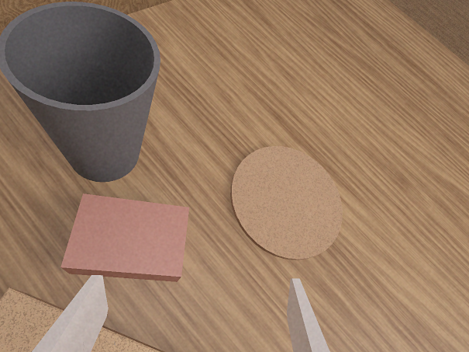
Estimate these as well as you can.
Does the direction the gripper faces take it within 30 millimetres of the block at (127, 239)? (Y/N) N
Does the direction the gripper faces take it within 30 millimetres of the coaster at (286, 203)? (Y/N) N
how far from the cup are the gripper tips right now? 155 millimetres
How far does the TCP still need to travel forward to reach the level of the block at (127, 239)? 74 millimetres
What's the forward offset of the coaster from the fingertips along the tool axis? 138 millimetres
